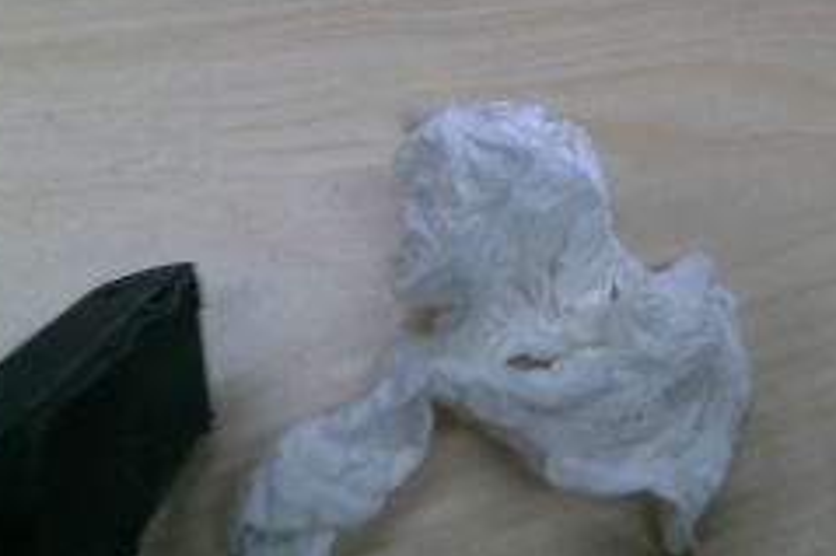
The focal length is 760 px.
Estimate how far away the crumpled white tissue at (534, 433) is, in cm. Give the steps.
Real size ≈ 4.7 cm
Endpoints: (380, 363), (705, 512)
Size in the image = √((705 - 380)² + (512 - 363)²) = 358 px
Depth = focal length × real size / size in the image = 760 × 4.7 / 358 = 10.0 cm
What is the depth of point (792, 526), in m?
0.105
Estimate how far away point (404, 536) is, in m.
0.099
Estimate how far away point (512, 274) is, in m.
0.104
